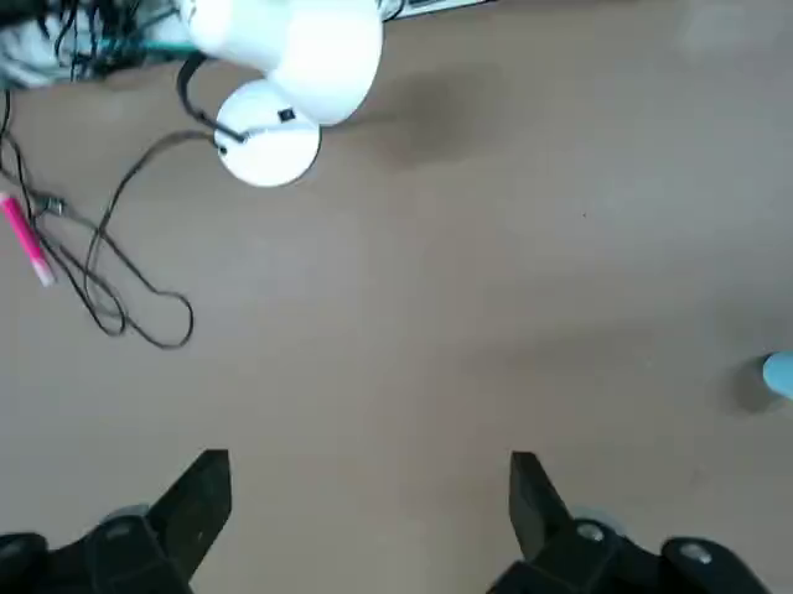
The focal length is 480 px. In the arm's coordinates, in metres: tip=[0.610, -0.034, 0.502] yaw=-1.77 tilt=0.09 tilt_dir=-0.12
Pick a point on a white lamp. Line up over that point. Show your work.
White lamp: at (315, 48)
Spot straight below the gripper: (401, 328)
Offset right in the image ~ -0.056 m
Offset up in the image ~ 0.228 m
Image right, in the arm's axes = (cos(yaw), sin(yaw)) = (cos(-1.77), sin(-1.77)) = (-0.198, -0.980)
Image up, in the arm's axes = (-sin(yaw), cos(yaw)) = (0.980, -0.198)
Move = offset right * image right + offset up * image up = -0.056 * (-0.198, -0.980) + 0.228 * (0.980, -0.198) = (0.235, 0.010) m
Target = tip + move = (0.610, -0.034) + (0.235, 0.010) = (0.845, -0.024) m
Length of the move = sqrt(0.235**2 + 0.010**2) = 0.235 m
Lined up before moving (within 0.02 m)? 0.235 >= 0.02, so no
